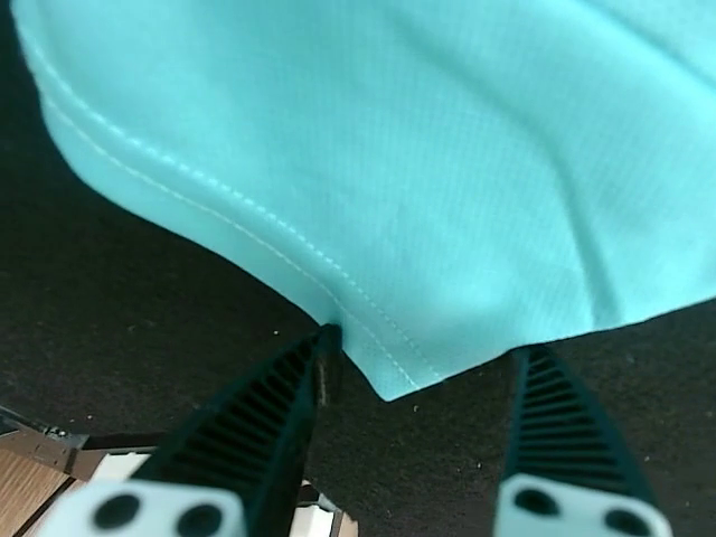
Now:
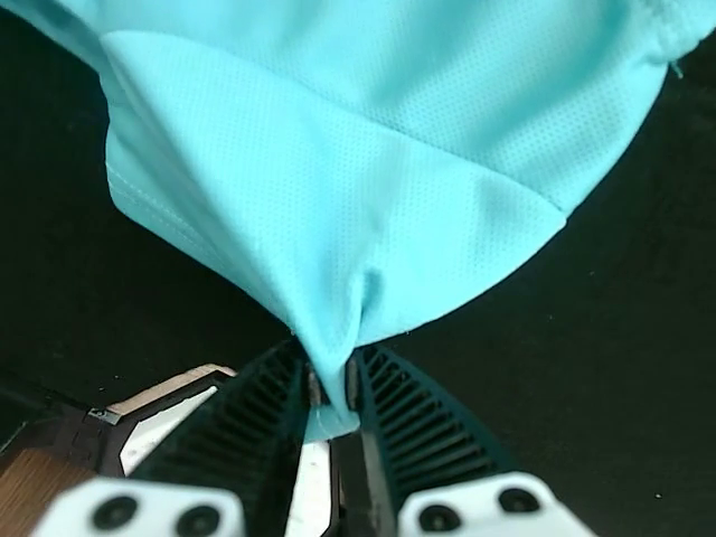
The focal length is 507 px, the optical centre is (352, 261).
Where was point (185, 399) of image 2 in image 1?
hidden
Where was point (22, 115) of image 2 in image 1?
out of view
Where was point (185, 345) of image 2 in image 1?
[164, 409]
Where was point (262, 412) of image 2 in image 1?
on the gripper
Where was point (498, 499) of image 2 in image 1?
on the gripper
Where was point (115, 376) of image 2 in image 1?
[80, 415]
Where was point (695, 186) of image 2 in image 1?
out of view
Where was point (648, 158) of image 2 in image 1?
out of view
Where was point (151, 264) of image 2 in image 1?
[115, 327]
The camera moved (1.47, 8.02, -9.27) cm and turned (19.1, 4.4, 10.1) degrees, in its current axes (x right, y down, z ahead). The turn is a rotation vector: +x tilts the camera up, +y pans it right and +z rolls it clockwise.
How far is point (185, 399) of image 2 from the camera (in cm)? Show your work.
In image 1: hidden, so can't triangulate
Estimated depth ~ 24.4 cm
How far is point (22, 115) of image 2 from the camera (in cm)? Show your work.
In image 1: out of view, so can't triangulate
Estimated depth ~ 20.2 cm
